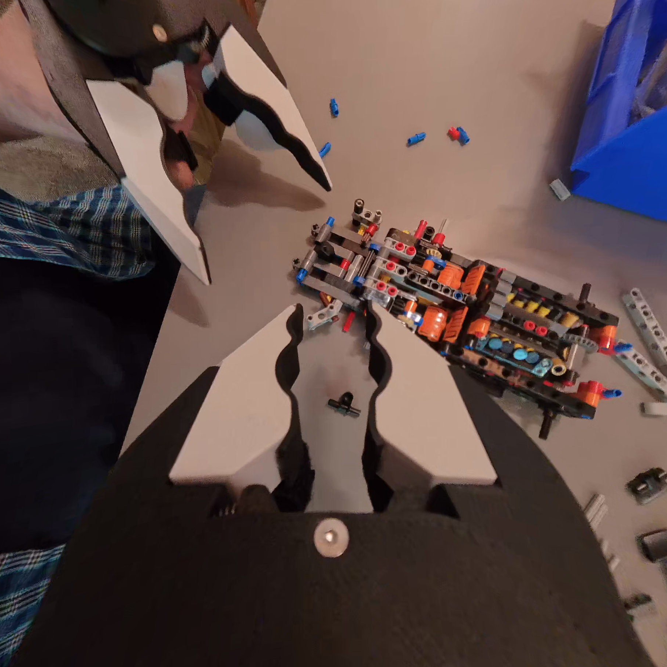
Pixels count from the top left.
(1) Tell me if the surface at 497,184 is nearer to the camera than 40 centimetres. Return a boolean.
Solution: true
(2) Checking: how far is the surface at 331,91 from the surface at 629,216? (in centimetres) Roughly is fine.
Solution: 27 centimetres
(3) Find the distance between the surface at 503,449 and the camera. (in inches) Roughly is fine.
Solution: 3 inches
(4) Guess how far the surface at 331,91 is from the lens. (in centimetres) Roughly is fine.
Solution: 26 centimetres
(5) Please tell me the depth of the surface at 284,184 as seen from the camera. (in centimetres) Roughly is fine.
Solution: 25 centimetres
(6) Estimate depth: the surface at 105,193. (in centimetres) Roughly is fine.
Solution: 36 centimetres
